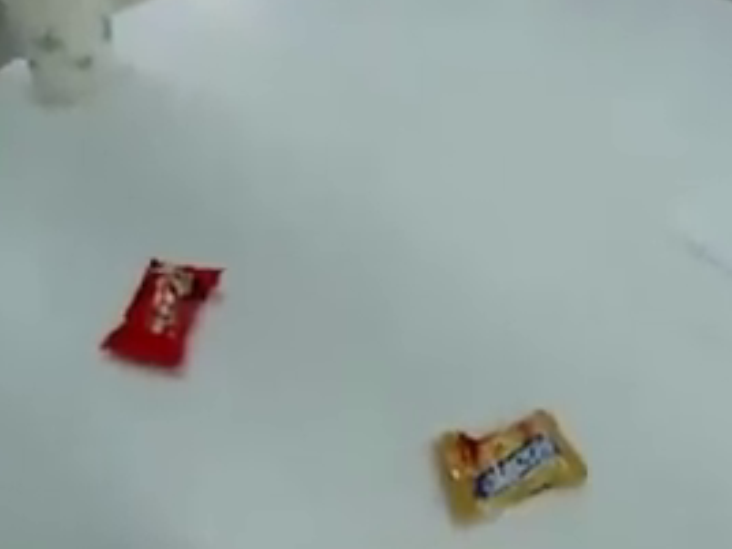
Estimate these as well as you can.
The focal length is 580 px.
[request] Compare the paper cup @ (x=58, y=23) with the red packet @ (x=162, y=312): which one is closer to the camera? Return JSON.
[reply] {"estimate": "red packet"}
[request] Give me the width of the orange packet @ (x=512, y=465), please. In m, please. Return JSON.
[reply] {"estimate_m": 0.023}
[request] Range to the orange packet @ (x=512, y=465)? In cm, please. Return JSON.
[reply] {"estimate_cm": 16.1}
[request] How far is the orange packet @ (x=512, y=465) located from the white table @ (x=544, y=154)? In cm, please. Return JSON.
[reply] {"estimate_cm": 17.8}
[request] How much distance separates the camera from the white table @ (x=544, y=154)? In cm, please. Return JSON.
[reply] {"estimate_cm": 26.9}
